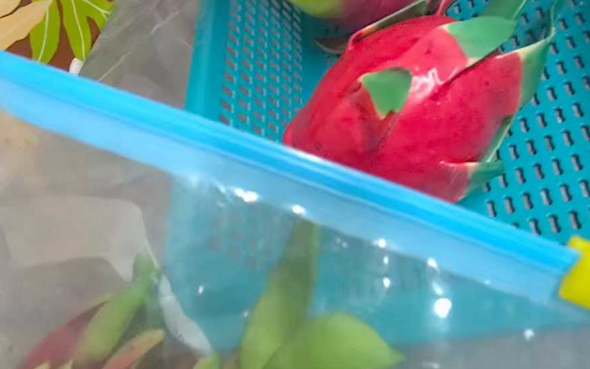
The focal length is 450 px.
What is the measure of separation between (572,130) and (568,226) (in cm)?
5.4

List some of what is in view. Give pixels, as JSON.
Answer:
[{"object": "blue zip strip", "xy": [194, 136]}]

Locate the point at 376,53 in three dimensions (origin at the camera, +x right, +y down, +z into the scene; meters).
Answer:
(0.039, -0.059, 0.222)

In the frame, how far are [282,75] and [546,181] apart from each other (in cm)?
18.3

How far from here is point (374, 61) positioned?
218mm

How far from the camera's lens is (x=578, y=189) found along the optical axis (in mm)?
241

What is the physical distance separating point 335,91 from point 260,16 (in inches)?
5.50

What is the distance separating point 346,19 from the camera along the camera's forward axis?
0.29 metres

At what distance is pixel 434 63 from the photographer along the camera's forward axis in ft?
0.69

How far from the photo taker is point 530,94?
24.0cm

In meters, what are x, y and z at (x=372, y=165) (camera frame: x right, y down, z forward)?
(0.037, -0.008, 0.217)

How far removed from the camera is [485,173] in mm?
233

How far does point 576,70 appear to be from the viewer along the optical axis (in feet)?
0.89

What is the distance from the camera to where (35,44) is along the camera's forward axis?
572 mm
